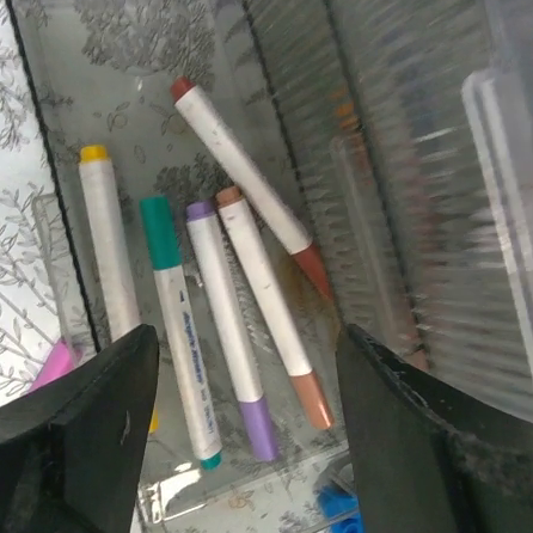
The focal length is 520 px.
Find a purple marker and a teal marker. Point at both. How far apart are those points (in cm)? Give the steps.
Purple marker: at (227, 328), depth ≈ 23.0 cm
Teal marker: at (177, 328), depth ≈ 22.3 cm
Offset across the image ≈ 2.1 cm
Depth offset = 23.0 - 22.3 = 0.7 cm
Total distance = sqrt(offset across the image^2 + depth offset^2) = sqrt(2.1^2 + 0.7^2) = 2.2 cm
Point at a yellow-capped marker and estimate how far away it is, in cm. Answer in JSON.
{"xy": [110, 249], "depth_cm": 21.8}
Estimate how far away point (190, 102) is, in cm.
21.8
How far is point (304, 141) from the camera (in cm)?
17.8
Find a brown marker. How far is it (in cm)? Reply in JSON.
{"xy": [269, 308], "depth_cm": 23.3}
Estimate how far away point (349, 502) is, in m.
0.257
